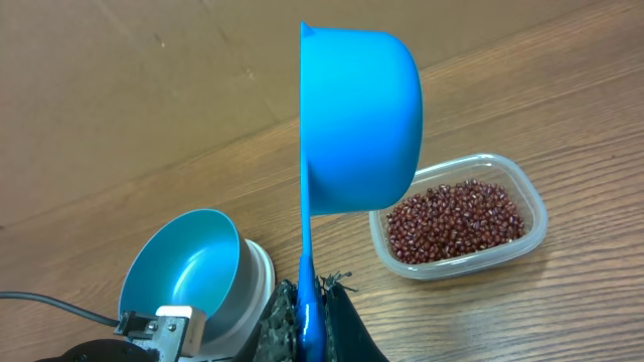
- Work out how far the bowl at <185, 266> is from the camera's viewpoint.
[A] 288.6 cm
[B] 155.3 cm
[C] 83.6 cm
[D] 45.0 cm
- [D] 45.0 cm
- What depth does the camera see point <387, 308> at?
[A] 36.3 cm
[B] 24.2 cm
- [A] 36.3 cm
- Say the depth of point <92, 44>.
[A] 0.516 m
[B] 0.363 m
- [A] 0.516 m
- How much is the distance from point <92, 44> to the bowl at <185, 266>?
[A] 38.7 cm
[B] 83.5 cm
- [A] 38.7 cm
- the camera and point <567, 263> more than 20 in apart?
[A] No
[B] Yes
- [A] No
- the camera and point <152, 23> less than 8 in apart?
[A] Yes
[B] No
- [B] No
